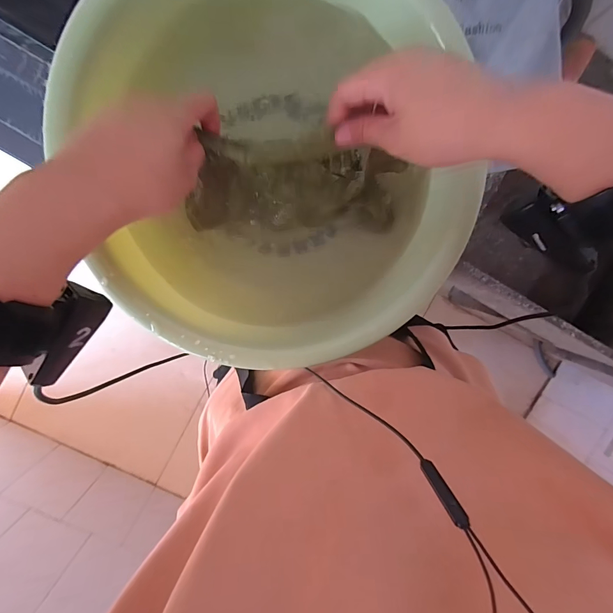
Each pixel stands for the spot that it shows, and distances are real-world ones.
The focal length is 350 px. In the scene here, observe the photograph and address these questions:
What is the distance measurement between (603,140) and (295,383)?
28.0 cm

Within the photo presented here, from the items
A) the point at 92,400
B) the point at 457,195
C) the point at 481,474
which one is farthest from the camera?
the point at 92,400

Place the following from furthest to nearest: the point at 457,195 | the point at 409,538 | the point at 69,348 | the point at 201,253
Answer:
the point at 201,253 > the point at 457,195 > the point at 69,348 > the point at 409,538

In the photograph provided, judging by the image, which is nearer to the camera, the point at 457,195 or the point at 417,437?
the point at 417,437

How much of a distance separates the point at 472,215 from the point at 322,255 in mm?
152

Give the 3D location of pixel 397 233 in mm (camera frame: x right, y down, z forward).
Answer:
(96, -77, 372)

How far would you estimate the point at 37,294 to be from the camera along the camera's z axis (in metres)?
0.195

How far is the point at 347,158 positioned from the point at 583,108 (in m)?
0.181

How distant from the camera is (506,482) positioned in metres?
0.215

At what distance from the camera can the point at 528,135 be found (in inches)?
7.80

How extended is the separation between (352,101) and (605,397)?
1.404 m

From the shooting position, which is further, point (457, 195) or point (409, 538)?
point (457, 195)

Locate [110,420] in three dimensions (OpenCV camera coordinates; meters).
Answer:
(-0.759, 0.442, 1.373)

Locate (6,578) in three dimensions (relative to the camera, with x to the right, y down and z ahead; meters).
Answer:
(-0.768, 0.696, 0.907)

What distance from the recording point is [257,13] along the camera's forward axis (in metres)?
0.322

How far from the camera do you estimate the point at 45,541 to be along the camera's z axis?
0.987m

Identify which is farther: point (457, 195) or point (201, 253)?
point (201, 253)

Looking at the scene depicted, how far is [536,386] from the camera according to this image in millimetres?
1417

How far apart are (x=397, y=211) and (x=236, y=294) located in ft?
0.617

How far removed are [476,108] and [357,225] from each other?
0.630ft

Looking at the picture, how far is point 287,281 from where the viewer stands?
1.237 feet

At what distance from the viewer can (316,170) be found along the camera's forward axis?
13.09 inches

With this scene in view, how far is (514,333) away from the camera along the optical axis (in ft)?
4.720
